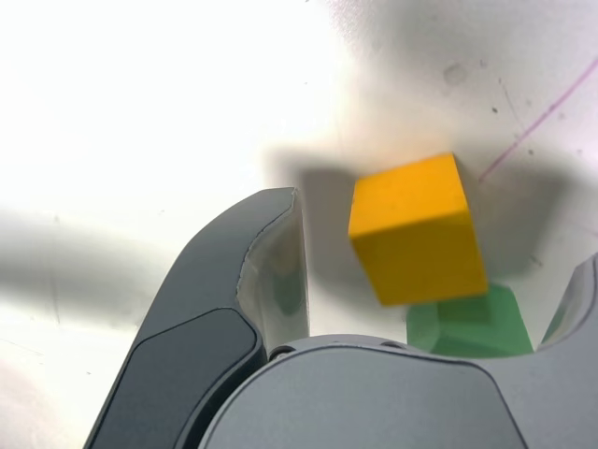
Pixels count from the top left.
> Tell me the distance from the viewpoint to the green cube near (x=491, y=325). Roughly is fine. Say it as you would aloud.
Sixteen centimetres.
